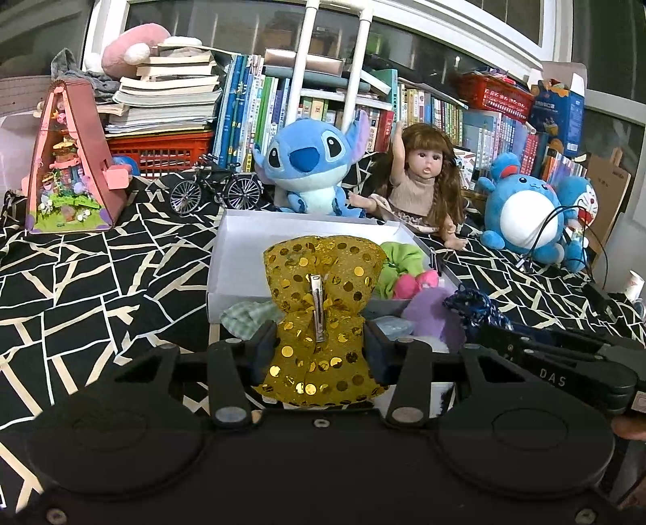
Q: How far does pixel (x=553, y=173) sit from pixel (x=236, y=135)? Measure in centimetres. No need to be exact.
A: Approximately 87 cm
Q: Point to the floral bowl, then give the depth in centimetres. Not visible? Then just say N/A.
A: N/A
